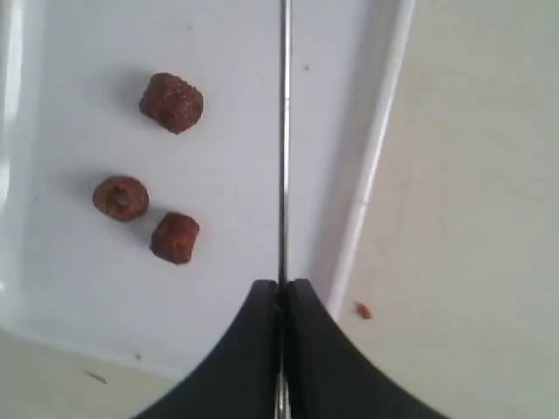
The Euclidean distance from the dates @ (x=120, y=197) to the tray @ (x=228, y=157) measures 2.2 inches.
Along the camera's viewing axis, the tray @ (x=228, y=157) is 8.6 inches out.
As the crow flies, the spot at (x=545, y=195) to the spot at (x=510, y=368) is 3.6 inches.
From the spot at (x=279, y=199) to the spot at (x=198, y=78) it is 2.8 inches.
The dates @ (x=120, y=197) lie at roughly 8.3 inches from the camera.
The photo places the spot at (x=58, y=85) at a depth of 8.8 inches.
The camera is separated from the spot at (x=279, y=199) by 8.5 inches.
